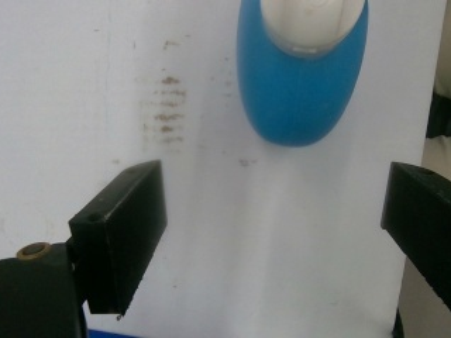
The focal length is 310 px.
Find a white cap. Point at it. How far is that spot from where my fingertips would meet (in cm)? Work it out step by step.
Where the fingertips would meet: at (270, 189), depth ≈ 11.4 cm
White cap: at (309, 24), depth ≈ 9.3 cm
Forward = object depth - fingertip depth = 9.3 - 11.4 = -2.1 cm
Right of the fingertips ≈ 1.0 cm
Down from the fingertips ≈ -5.2 cm
Distance = √(forward² + right² + down²) = √((-2.1)² + 1.0² + (-5.2)²) = 5.7 cm
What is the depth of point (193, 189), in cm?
29.7
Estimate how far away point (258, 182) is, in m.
0.292
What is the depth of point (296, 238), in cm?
29.6
